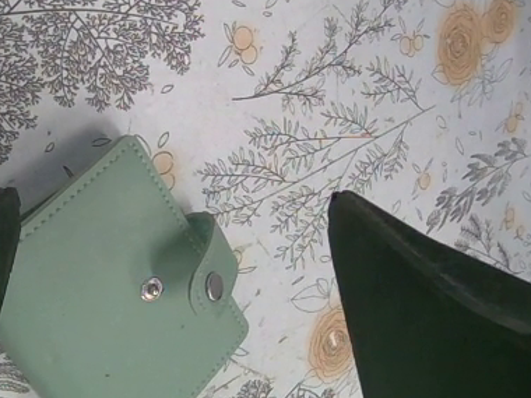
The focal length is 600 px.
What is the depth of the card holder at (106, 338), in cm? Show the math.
Physical size ≈ 8.5 cm
Edges: (30, 383), (214, 221)
Apparent size = √((214 - 30)² + (383 - 221)²) = 245 px
Depth = focal length × physical size / apparent size = 600 × 8.5 / 245 = 20.8 cm
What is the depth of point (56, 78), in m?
0.20
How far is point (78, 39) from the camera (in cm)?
20.7
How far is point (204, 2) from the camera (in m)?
0.23
